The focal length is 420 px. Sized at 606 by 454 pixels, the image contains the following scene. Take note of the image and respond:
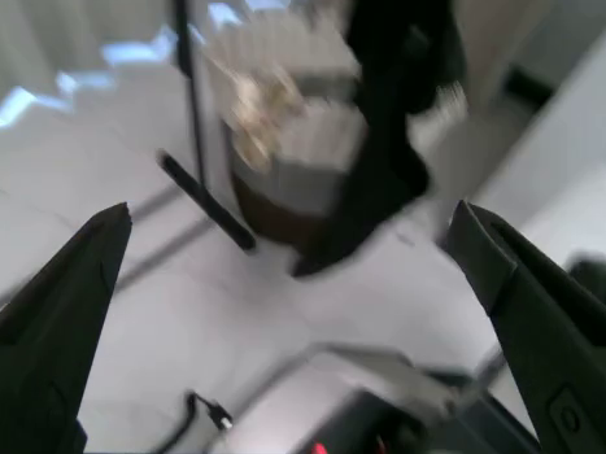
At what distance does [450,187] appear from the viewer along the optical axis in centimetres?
130.8

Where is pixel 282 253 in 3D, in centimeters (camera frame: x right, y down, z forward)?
(-5.6, 6.8, 109.1)

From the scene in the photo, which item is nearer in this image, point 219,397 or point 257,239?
point 219,397

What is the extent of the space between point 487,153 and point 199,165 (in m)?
0.935

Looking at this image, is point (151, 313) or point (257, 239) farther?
point (257, 239)

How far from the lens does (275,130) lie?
2.491 feet

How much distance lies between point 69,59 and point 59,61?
0.120 feet

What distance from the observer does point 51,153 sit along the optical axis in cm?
115.1

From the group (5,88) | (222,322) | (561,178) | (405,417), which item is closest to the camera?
(405,417)

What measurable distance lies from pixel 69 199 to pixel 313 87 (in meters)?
0.710

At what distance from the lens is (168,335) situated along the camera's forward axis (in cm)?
92.7

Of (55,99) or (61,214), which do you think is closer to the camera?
(61,214)

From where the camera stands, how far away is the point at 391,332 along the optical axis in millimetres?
1023

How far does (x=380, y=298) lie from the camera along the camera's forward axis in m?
1.069

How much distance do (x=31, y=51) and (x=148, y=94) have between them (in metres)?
0.353

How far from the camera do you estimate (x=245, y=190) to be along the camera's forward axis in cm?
99.2

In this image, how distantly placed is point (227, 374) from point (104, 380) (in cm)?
26.0

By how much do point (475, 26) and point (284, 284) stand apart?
39.42 inches

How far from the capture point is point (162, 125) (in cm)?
128.1

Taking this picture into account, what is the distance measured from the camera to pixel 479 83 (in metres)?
1.437

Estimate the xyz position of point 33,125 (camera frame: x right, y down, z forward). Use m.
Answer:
(-0.822, -0.312, 1.196)

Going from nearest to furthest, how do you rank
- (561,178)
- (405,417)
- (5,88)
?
(405,417), (561,178), (5,88)

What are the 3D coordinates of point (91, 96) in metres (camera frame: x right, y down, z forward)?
(-0.689, -0.426, 1.302)
